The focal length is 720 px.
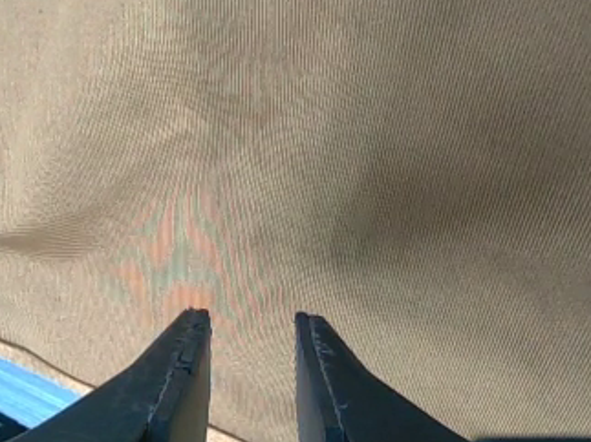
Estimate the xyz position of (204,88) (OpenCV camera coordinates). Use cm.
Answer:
(-1.9, -2.8, 15.0)

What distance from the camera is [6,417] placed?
1.023 ft

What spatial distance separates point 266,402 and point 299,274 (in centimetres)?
4.8

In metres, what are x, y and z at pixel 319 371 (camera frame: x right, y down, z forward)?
(0.003, 0.022, 0.106)

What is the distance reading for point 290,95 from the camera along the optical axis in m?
0.142

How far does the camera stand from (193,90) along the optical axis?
151mm

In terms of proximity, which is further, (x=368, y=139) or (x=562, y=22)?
(x=368, y=139)

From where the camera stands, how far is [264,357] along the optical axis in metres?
0.186

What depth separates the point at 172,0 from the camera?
0.141m

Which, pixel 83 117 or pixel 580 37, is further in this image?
pixel 83 117

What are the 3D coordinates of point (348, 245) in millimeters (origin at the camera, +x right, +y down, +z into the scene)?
(11, 5, 153)

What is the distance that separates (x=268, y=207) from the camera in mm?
159

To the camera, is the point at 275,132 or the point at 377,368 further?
the point at 377,368

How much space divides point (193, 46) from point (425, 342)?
0.080 meters

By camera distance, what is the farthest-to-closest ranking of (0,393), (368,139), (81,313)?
(0,393)
(81,313)
(368,139)

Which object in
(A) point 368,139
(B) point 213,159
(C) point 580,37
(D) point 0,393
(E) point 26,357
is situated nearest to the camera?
(C) point 580,37

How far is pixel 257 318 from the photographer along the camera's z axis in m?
0.180

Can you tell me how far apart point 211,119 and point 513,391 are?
86 millimetres

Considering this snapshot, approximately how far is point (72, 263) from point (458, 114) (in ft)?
0.406

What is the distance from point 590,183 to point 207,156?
0.079m

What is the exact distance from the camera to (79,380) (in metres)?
0.230

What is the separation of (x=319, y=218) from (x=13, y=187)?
3.64 inches

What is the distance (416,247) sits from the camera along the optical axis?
0.477 ft
